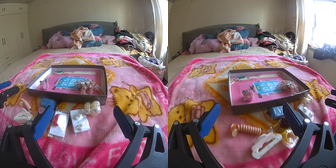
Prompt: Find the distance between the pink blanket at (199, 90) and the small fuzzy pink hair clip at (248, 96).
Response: about 212 mm

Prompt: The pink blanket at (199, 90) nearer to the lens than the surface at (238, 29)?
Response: yes

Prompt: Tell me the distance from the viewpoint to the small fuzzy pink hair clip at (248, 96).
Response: about 241 mm

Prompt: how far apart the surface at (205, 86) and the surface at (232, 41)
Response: about 1018 mm

